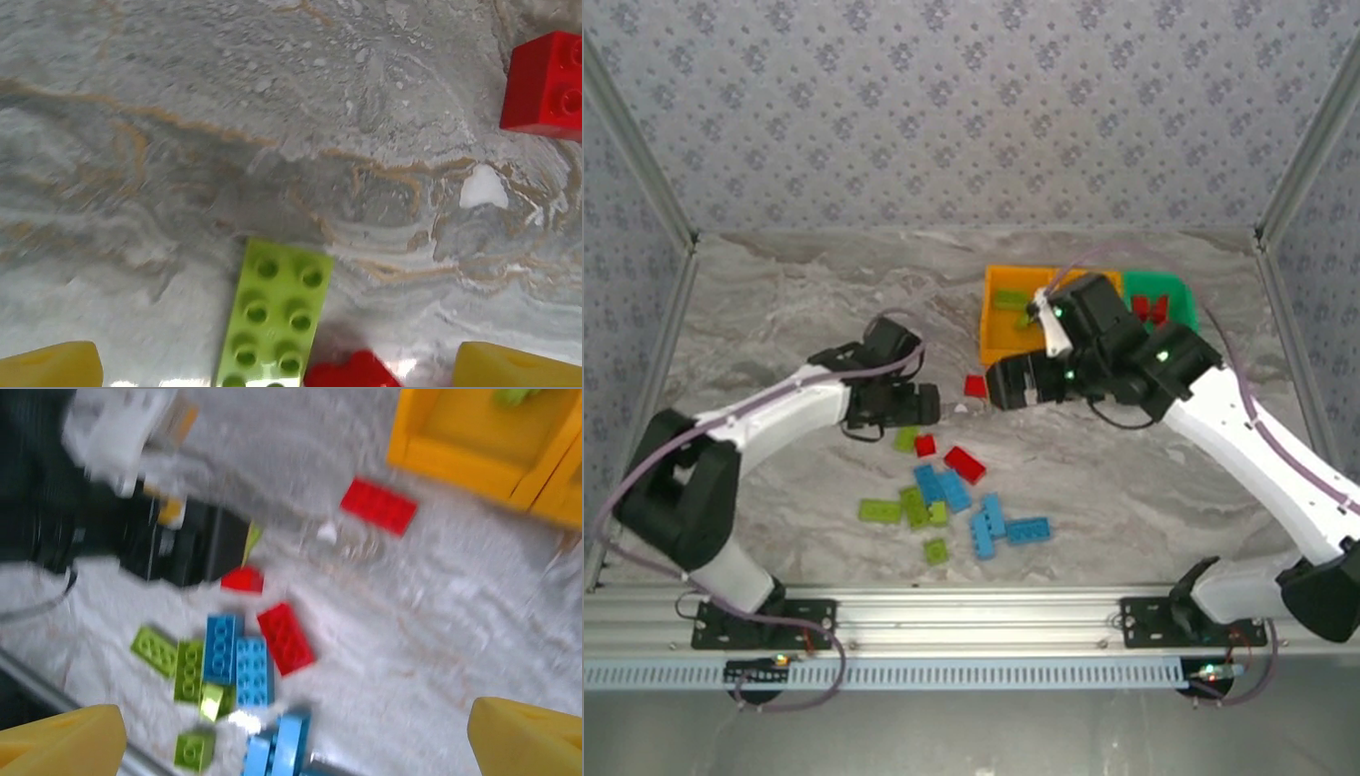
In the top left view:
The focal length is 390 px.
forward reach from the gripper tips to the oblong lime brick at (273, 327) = 4.0 cm
